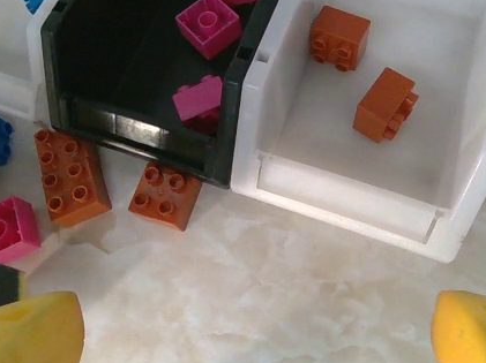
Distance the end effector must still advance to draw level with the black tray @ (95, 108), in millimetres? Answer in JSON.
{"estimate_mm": 179}
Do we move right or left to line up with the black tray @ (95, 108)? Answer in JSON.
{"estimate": "left"}
